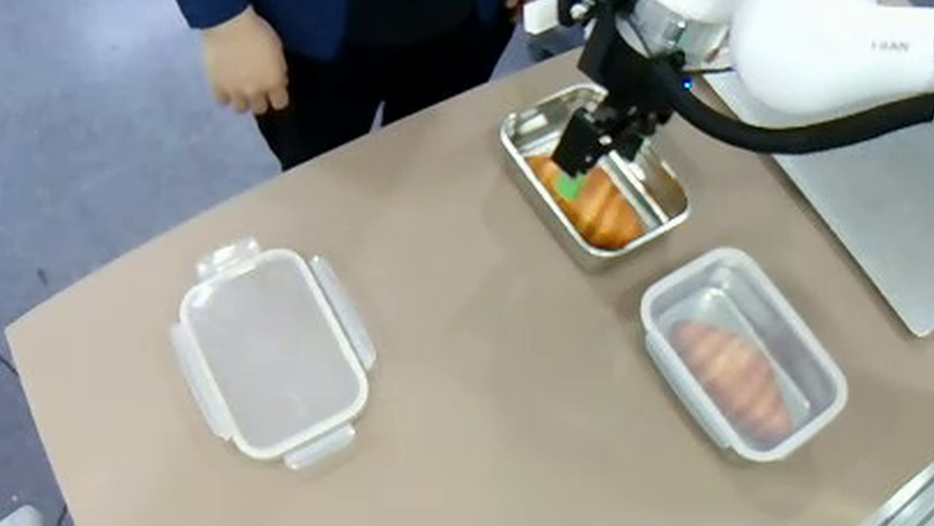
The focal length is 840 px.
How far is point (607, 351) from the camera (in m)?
0.782
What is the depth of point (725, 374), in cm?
76.5
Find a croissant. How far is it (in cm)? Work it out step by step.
Position in the image: (736, 372)
Opposite edges: (695, 321), (786, 437)
Span in pixels = √((786 − 695)² + (437 − 321)²) = 147 px
Physical span ≈ 14.0 cm
Distance from the camera = focal length × physical span ÷ span in pixels = 840 × 14.0 ÷ 147 = 80.0 cm
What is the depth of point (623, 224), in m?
0.805
